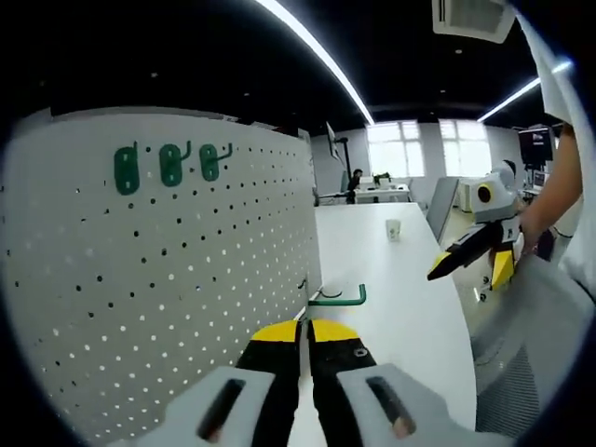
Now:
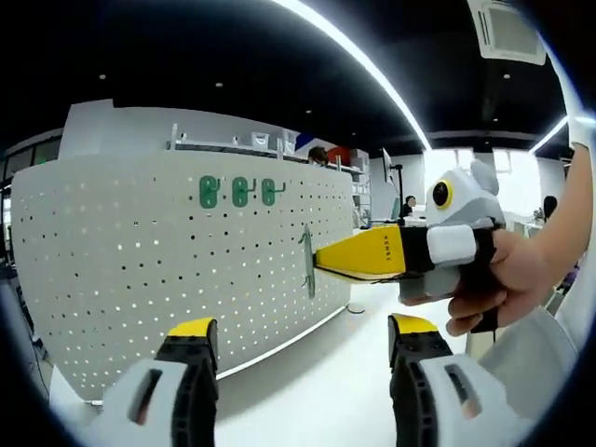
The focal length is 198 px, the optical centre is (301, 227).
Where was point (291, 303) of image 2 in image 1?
[261, 303]
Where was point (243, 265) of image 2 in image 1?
[189, 269]
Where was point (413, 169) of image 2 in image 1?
[356, 144]
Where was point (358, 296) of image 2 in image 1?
[331, 279]
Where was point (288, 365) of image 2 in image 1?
hidden
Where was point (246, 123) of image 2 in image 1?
[183, 113]
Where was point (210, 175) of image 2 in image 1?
[129, 146]
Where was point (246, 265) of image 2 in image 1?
[193, 268]
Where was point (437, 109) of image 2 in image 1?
[381, 84]
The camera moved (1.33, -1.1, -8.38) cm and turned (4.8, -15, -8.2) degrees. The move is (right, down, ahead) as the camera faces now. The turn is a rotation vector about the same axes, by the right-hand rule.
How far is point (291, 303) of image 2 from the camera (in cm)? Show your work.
Match in image 1: (261, 303)
Lens distortion: small
Corrected for the turn = (261, 303) rotated by (-4.8, 15, 8.2) degrees = (301, 318)
Parallax in y = 318 - 303 = 15 px
Pixels from centre = 318 - 227 = 91 px
Depth = (focal length * move down - pixels from centre * move ahead) / parallax = (198 * (-1.1) - 91 * (-8.38)) / 15 = (-217.8 - (-762.58)) / 15 = 544.78 / 15 = 36.3 cm
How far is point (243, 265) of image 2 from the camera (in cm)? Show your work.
Match in image 1: (189, 269)
Lens distortion: too large to triangulate
Depth by eye: about 29.2 cm
